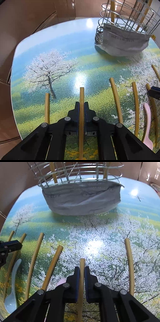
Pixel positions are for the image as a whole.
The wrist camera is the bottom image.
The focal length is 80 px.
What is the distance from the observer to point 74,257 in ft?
0.448

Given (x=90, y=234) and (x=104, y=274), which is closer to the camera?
(x=104, y=274)

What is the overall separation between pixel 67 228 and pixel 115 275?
121mm

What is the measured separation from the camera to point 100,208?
0.419 feet

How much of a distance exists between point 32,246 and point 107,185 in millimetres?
179

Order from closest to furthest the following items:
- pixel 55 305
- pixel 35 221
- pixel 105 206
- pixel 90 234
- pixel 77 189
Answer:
pixel 55 305 < pixel 77 189 < pixel 105 206 < pixel 90 234 < pixel 35 221

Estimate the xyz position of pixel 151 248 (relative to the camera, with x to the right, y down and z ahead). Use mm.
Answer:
(137, 11, 116)

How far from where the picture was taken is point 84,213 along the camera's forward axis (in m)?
0.137

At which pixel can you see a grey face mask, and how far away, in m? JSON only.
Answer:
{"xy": [81, 198], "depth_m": 0.110}

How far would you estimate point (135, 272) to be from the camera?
11.0cm

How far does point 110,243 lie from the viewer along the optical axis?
0.442 ft

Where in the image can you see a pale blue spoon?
[12, 288]

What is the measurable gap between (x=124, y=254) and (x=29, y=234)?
20.5 centimetres

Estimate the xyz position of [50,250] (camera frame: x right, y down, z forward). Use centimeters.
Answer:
(-5.6, 1.5, 14.9)

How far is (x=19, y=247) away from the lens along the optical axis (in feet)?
0.512

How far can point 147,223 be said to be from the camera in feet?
0.442

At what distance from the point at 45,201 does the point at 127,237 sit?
0.230 m

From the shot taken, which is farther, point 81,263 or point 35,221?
point 35,221

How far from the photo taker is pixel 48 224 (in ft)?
0.563
